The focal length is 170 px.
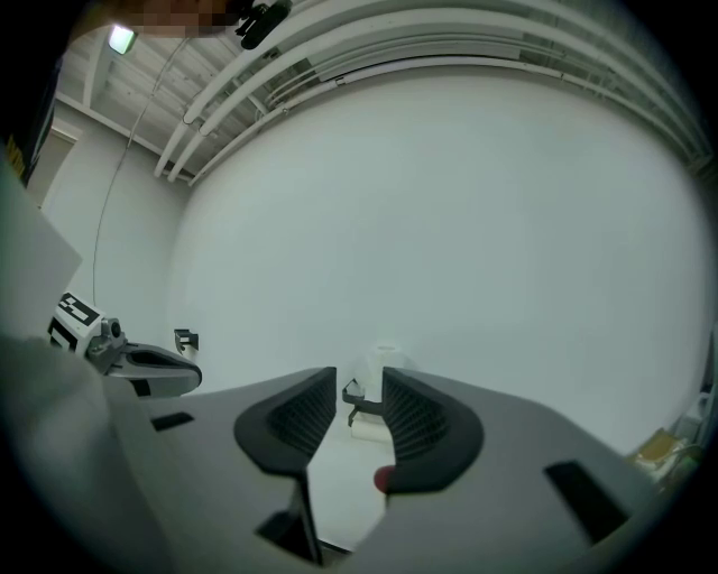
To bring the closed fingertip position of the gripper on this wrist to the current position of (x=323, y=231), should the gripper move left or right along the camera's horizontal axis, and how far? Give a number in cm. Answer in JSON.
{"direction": "left", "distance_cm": 10.4}

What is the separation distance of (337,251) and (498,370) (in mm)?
504

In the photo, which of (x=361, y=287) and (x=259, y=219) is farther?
(x=259, y=219)

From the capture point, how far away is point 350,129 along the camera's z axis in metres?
0.554

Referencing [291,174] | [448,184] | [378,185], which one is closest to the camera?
[448,184]

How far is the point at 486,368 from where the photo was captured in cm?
30.1

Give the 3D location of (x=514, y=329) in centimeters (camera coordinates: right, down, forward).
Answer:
(34.3, 9.8, 29.2)

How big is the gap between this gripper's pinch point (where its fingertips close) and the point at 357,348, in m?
0.323

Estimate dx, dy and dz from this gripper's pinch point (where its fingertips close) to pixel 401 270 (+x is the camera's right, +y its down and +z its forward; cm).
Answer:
(10.8, -8.7, 29.7)

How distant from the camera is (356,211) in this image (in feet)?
1.554

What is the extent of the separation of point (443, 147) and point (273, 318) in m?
0.779

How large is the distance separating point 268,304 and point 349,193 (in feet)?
1.489

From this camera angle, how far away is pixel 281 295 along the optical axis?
0.524m

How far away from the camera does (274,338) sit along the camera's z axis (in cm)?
50.9

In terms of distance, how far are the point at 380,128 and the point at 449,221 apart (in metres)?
0.474

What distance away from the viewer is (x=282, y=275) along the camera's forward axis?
53.5 centimetres

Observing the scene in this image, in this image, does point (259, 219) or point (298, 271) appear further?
point (259, 219)

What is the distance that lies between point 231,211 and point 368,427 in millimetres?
1110

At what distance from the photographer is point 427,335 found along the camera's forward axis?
1.177 ft

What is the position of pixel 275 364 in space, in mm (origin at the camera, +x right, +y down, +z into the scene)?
(-276, 263, 493)

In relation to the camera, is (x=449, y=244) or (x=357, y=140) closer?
(x=449, y=244)

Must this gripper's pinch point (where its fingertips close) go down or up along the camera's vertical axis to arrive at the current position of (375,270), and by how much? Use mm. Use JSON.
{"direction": "up", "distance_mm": 89}

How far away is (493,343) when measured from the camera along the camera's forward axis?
0.305 metres

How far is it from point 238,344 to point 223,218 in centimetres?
72.4

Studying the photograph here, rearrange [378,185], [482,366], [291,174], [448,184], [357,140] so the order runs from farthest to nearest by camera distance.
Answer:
[291,174], [357,140], [378,185], [448,184], [482,366]

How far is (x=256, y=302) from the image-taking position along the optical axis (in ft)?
1.846

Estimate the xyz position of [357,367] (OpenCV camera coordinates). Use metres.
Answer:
(-0.006, 0.208, 0.403)
